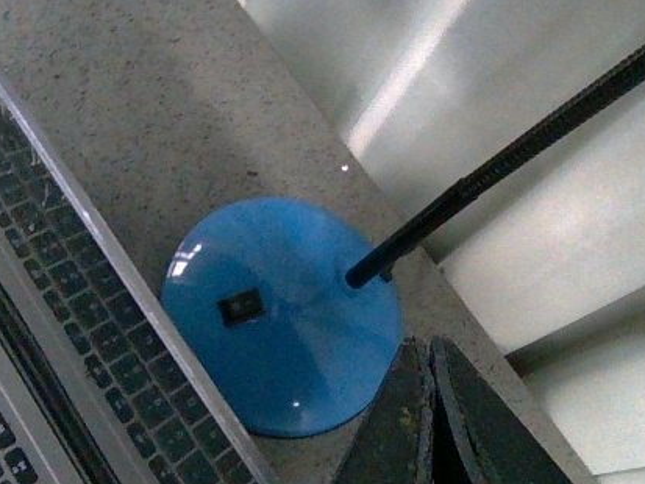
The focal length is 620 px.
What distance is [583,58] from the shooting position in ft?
0.987

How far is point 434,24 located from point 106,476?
27.8cm

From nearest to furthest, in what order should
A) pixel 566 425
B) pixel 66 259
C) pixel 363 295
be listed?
pixel 66 259 → pixel 363 295 → pixel 566 425

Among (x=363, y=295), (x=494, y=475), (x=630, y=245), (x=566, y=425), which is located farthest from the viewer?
(x=566, y=425)

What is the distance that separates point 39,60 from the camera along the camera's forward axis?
0.375 m

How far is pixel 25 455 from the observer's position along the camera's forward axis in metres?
0.273

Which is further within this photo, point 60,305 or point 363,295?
point 363,295

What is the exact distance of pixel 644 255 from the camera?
29.6 cm

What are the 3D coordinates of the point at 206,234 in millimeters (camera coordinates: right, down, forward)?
(-63, -4, 349)

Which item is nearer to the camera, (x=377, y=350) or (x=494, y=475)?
(x=494, y=475)

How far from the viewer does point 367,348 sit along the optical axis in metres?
0.349

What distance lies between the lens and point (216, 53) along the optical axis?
0.431 metres

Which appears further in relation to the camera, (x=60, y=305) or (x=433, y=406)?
(x=60, y=305)

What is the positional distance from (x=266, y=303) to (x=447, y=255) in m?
0.146

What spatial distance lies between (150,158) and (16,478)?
18.3cm

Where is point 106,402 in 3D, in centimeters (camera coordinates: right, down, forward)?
(-10.0, 7.5, 29.9)

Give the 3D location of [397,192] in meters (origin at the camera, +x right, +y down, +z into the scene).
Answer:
(0.053, -0.034, 0.431)

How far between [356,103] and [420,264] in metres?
0.122

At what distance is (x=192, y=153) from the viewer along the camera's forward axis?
0.385 m

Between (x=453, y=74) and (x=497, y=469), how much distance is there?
30.4 centimetres

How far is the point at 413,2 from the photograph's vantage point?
378 mm

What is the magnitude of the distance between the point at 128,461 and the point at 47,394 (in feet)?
0.156

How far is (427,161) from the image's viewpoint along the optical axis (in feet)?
1.312
